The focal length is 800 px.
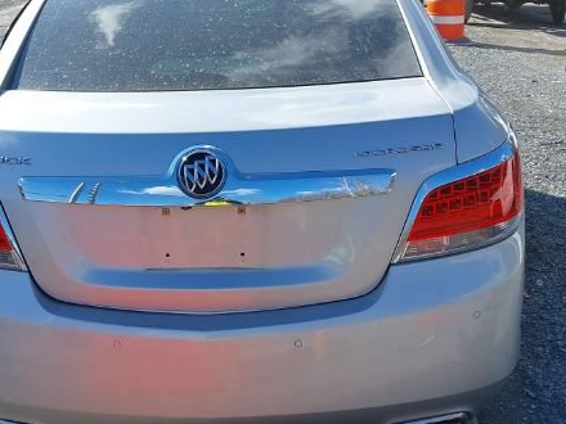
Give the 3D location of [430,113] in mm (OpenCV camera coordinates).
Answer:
(394, -268, 2219)

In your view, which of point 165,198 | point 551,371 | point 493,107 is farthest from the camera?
point 551,371

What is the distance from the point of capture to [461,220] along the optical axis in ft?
7.12

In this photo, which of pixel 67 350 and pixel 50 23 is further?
pixel 50 23

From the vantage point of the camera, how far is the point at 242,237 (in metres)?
2.03

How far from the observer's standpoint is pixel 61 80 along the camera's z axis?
100 inches

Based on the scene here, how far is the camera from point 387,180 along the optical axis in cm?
206

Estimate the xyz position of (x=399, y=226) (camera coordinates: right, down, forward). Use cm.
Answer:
(29, 4, 209)

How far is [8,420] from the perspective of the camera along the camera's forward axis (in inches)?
84.2

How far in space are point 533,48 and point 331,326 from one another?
36.9 ft

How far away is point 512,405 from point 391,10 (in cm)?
153

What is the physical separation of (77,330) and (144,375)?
0.68ft

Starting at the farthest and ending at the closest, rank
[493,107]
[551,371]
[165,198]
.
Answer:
[551,371] → [493,107] → [165,198]

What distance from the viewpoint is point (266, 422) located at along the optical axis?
208 cm

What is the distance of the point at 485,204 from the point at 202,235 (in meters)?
0.77

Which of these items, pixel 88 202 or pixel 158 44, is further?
pixel 158 44

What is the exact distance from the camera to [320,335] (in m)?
2.03

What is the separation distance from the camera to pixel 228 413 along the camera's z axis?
205cm

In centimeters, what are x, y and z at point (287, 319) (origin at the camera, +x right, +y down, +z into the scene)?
(1, 27, 204)

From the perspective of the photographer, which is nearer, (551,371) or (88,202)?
(88,202)

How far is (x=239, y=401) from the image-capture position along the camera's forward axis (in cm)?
203

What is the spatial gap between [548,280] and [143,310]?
2.71m

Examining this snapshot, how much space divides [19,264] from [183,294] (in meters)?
0.45
